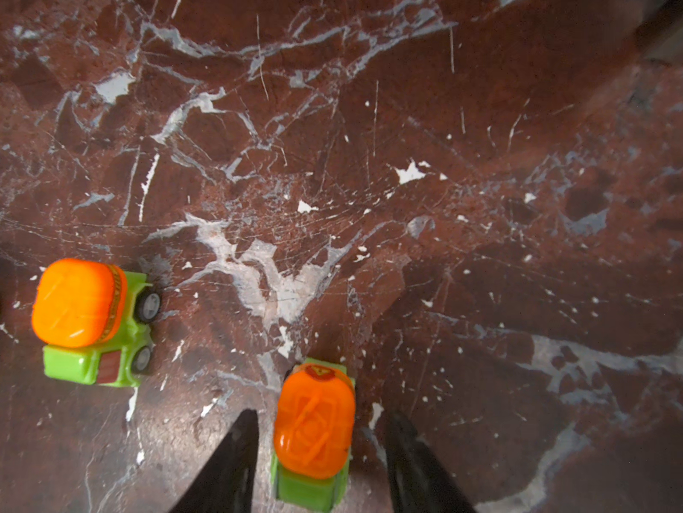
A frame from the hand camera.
The spot at <233, 482> sits 3 inches from the camera.
The distance between the lens and the spot at <113, 67> is 6 inches.
The estimated depth of the spot at <226, 231> from the camera is 5 inches.
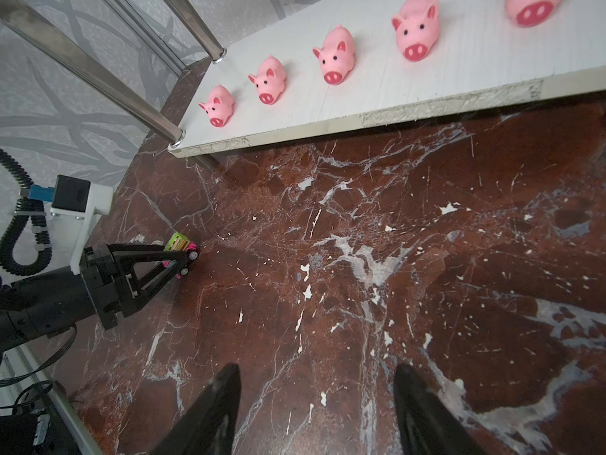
The spot at <145, 194> sits 21 inches from the camera.
The distance between the lens and the spot at <550, 190> is 7 inches.
The estimated depth of the spot at <320, 105> from the camera is 10 inches.
